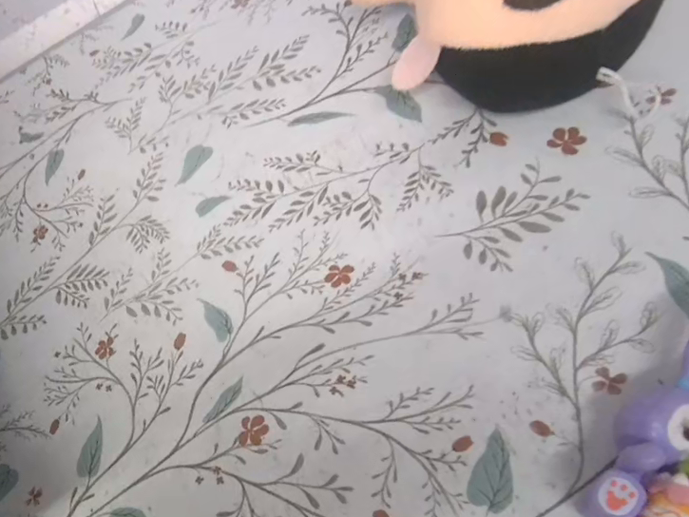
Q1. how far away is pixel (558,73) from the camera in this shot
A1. 363 mm, roughly.

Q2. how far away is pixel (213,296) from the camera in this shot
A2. 360 mm, roughly.

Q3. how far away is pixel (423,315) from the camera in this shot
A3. 339 mm, roughly.

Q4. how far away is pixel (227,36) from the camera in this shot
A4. 482 mm, roughly.

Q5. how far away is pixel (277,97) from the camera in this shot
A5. 438 mm, roughly.

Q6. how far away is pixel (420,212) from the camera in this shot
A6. 370 mm, roughly.

